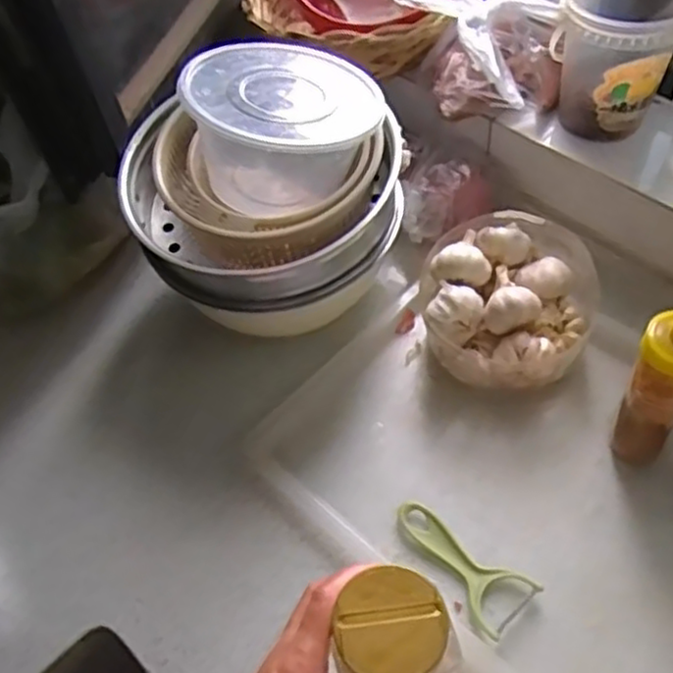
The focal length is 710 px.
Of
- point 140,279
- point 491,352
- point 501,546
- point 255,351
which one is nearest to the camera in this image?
point 501,546

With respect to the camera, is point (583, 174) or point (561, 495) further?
point (583, 174)

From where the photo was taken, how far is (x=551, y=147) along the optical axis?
2.508 ft

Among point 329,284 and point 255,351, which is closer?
point 329,284

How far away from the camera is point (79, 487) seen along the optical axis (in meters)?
0.654

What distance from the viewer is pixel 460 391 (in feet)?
2.283

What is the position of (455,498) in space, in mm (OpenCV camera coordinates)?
(105, 143, 624)

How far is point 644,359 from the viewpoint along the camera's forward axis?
552 millimetres

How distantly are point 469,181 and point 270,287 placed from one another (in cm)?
24.8

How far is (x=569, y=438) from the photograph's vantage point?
658 millimetres

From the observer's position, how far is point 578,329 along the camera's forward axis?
0.656 metres

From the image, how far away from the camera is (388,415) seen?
67.7cm

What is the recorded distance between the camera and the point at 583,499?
618mm

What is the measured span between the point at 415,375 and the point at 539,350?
0.128 meters

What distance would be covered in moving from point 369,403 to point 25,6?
17.74 inches

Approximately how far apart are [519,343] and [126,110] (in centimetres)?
44.4

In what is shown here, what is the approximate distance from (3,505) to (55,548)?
0.076 meters

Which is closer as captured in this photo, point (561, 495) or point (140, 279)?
point (561, 495)

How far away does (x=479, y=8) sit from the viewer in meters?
0.705

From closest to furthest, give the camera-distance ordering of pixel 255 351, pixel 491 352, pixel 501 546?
pixel 501 546 < pixel 491 352 < pixel 255 351

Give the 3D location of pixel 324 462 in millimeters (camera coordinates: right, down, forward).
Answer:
(-11, 117, 655)

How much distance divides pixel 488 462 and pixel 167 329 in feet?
1.176

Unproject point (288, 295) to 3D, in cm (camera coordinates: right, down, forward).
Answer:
(-4.4, -3.7, 64.7)
